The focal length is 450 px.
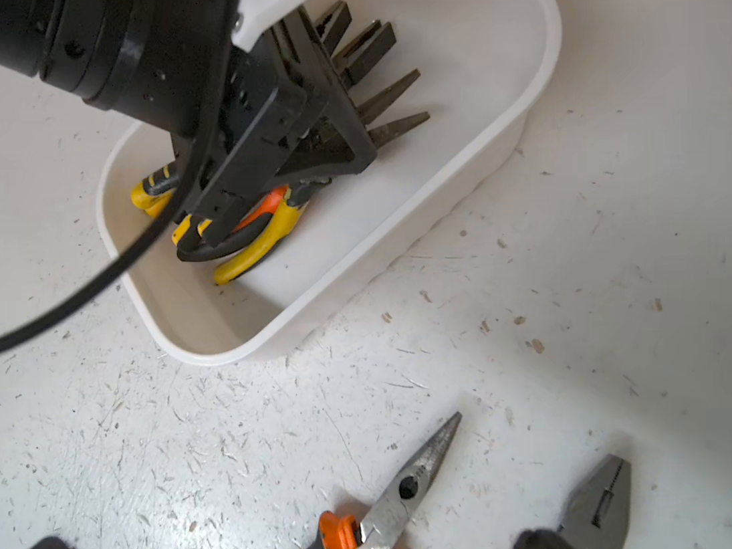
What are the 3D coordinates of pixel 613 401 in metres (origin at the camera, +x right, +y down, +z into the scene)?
(0.113, 0.057, 0.232)

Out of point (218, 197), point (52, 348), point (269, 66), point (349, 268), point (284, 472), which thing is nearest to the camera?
point (269, 66)

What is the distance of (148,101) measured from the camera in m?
0.153

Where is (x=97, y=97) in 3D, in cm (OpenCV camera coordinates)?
(-9.3, -5.7, 14.5)

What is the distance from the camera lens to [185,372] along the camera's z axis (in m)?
0.275

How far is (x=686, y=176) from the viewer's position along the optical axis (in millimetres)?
257

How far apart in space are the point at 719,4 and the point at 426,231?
0.598 ft

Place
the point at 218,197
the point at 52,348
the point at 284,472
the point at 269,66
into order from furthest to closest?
the point at 52,348 → the point at 284,472 → the point at 218,197 → the point at 269,66

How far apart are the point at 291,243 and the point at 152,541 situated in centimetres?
19.3

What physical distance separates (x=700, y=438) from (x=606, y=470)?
0.152 ft

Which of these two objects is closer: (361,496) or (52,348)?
(361,496)

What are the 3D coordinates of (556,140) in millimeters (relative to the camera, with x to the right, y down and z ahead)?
(100, -67, 275)

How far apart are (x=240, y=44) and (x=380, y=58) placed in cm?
17.1

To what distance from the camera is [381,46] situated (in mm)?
301

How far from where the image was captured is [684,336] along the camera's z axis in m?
0.236

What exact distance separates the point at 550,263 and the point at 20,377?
366 mm

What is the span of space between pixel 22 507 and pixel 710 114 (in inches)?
18.28

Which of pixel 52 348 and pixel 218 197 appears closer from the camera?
pixel 218 197

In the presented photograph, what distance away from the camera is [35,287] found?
0.319 meters

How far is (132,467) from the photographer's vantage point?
0.860 ft

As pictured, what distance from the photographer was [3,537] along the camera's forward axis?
26.3cm

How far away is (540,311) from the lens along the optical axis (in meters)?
0.249
